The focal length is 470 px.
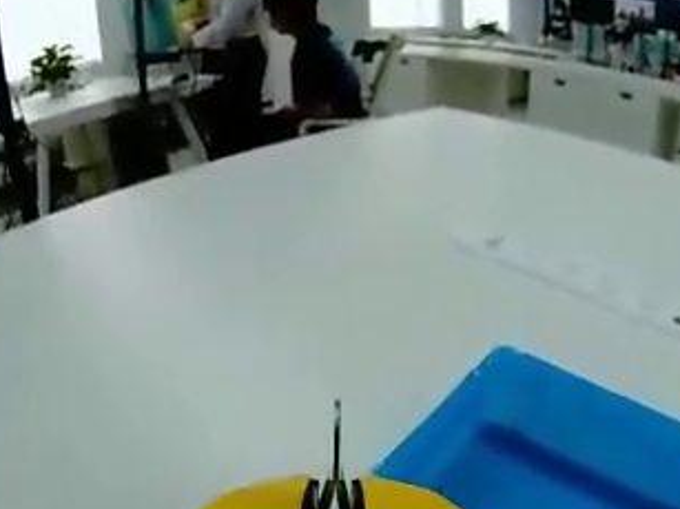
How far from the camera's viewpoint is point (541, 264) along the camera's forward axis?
1.365 feet

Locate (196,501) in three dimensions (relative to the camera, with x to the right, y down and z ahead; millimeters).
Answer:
(-74, 129, 212)

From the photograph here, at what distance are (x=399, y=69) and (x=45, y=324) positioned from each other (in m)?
2.986

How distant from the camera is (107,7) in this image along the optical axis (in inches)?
139.78

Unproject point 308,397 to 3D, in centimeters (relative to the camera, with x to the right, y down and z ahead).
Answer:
(-1.9, 8.9, 28.3)

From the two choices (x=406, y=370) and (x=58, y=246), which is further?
(x=58, y=246)

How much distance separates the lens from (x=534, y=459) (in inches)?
8.77

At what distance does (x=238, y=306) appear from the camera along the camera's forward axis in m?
0.370

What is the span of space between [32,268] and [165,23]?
4.377 feet

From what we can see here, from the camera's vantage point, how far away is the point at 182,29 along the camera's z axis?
1.494m

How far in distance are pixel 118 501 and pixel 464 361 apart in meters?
0.233

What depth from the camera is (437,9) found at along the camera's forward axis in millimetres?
5220

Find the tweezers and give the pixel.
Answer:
(335, 454)

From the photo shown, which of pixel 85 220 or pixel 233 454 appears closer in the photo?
pixel 233 454

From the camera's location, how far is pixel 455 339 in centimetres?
32.8

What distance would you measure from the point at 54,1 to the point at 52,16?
0.489 feet

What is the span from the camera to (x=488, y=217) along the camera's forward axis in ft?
1.665

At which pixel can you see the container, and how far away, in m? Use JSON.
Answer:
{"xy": [592, 501], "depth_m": 0.193}

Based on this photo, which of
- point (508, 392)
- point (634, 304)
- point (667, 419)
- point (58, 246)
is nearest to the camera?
point (667, 419)
